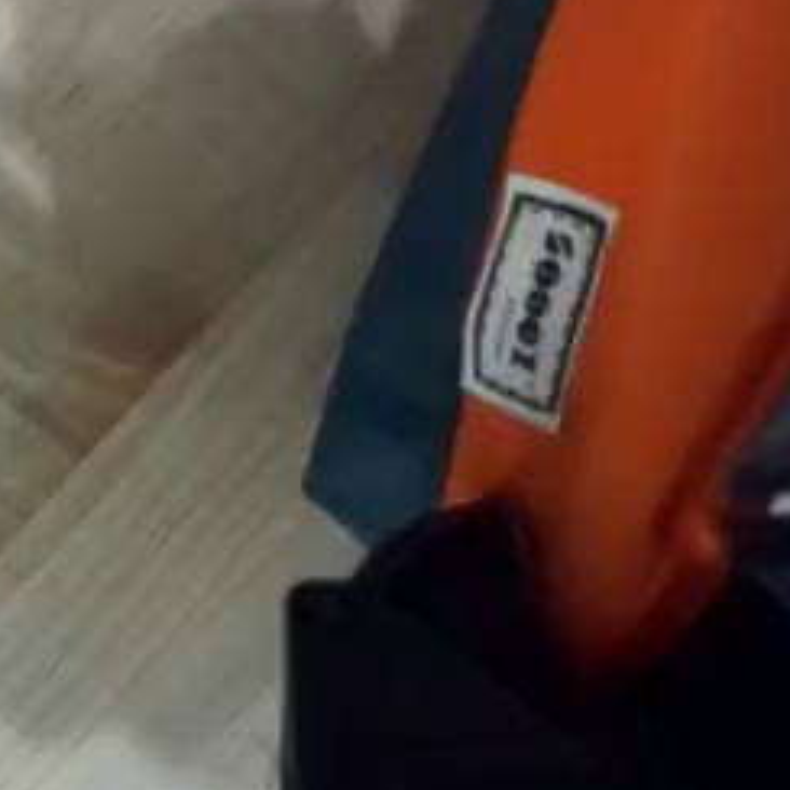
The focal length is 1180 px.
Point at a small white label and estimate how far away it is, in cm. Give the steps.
Pixel: (529, 302)
Edges: (502, 406), (566, 188)
Size in the image = √((566 - 502)² + (406 - 188)²) = 227 px
Physical size ≈ 3.3 cm
Depth = focal length × physical size / size in the image = 1180 × 3.3 / 227 = 17.2 cm
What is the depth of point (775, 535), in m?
0.153
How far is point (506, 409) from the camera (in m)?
0.181
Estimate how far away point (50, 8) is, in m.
0.202
